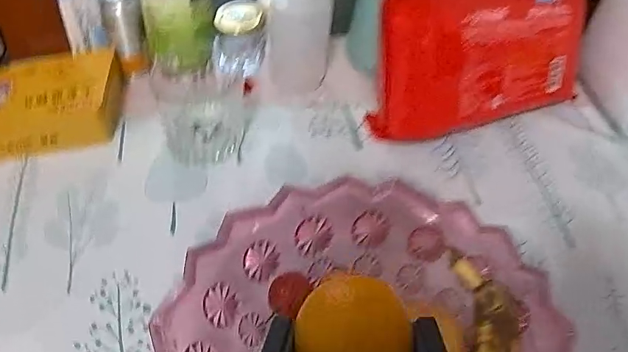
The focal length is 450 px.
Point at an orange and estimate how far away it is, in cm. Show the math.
Location: (355, 341)
Edge pixels: (294, 346), (412, 339)
Span in pixels = sqrt((412 - 294)^2 + (346 - 339)^2) = 118 px
Actual span: about 3.0 cm
Depth = focal length * actual span / span in pixels = 450 * 3.0 / 118 = 11.4 cm
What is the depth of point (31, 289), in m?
0.309
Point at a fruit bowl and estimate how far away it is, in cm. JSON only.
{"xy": [392, 231], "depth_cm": 34.0}
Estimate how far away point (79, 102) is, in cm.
36.7
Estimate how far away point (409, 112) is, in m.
0.415
